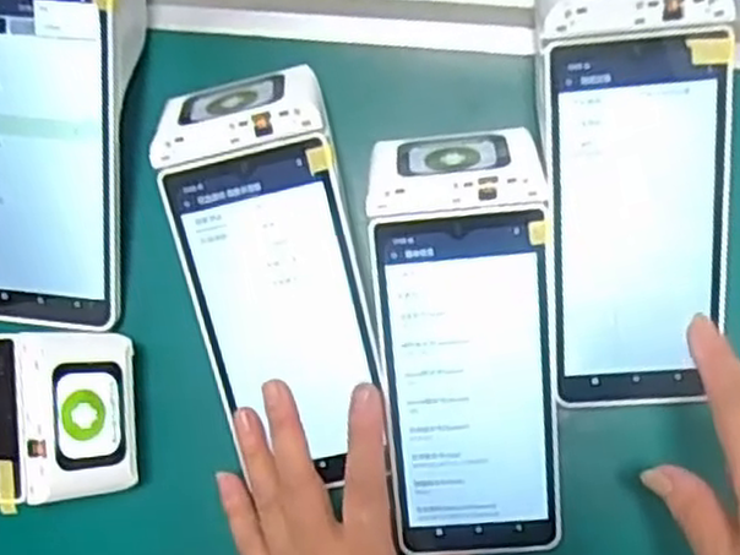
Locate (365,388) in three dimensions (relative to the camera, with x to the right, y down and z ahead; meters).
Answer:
(-0.002, 0.050, 0.393)

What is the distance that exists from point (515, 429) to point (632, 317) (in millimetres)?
77

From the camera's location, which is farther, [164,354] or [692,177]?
[164,354]

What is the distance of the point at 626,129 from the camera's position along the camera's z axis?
406 mm

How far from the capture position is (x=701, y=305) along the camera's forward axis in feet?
1.375

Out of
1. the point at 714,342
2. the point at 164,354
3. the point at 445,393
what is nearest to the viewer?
the point at 714,342

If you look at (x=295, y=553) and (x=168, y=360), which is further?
(x=168, y=360)

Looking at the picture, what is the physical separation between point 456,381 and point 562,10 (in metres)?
0.168

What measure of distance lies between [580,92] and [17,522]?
34.6 centimetres

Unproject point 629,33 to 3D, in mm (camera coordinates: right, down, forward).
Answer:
(110, -102, 395)

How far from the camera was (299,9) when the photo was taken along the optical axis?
1.534 ft

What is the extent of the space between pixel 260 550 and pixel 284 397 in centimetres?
7.4

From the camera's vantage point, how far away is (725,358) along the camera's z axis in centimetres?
37.1

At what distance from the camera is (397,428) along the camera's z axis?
42.2cm

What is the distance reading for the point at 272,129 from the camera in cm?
40.0

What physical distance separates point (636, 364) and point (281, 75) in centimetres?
21.6

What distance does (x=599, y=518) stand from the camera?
17.32 inches

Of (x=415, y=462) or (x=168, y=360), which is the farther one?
(x=168, y=360)

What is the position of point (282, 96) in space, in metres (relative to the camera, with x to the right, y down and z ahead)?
(-0.039, -0.080, 0.412)

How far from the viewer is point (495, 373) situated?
16.40 inches

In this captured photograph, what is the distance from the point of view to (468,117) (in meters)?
0.455

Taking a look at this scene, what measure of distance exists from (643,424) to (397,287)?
145mm

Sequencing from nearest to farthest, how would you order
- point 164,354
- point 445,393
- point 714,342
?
1. point 714,342
2. point 445,393
3. point 164,354
